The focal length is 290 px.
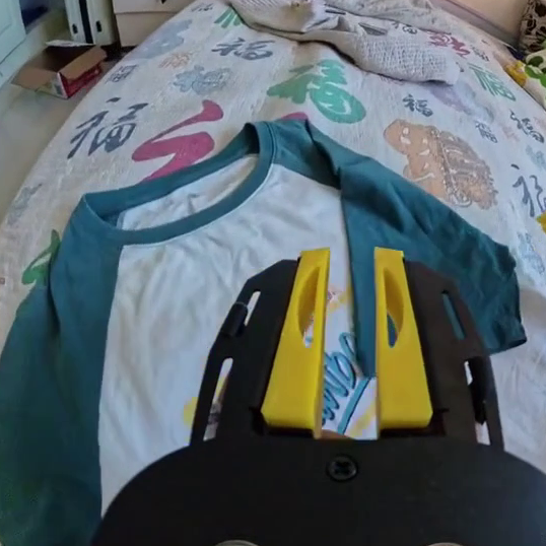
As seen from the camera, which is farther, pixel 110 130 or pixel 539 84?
pixel 539 84

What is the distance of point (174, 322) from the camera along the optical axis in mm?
234

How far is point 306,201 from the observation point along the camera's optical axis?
0.29 m

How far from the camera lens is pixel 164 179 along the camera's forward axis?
0.29 meters

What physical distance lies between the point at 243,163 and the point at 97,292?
0.641ft

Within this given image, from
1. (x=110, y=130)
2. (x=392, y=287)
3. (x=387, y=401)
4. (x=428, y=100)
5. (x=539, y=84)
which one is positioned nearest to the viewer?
(x=387, y=401)

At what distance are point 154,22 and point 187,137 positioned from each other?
107.5 cm

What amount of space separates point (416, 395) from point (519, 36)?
6.284 ft

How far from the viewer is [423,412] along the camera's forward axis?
5.7 centimetres

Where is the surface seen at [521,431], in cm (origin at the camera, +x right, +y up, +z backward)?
(24.0, -17.8, -19.3)

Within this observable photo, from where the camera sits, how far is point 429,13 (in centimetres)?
56.4

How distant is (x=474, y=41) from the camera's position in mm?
634

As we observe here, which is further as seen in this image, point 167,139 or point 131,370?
point 167,139

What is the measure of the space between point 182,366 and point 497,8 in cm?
188.9

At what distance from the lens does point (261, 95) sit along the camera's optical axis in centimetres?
36.1

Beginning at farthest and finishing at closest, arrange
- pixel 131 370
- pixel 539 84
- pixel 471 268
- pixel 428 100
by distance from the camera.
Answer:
pixel 539 84, pixel 428 100, pixel 471 268, pixel 131 370

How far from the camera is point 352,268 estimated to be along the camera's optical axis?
0.846 feet

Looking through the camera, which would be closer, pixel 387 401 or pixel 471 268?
pixel 387 401

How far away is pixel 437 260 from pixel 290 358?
10.07 inches

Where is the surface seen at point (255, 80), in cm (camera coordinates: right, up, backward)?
(-4.2, 28.6, -37.5)

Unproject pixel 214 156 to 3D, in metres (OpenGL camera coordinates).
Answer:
(-0.071, 0.128, -0.307)

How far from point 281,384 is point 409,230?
25.8cm

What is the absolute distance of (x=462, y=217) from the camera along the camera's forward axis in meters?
0.30
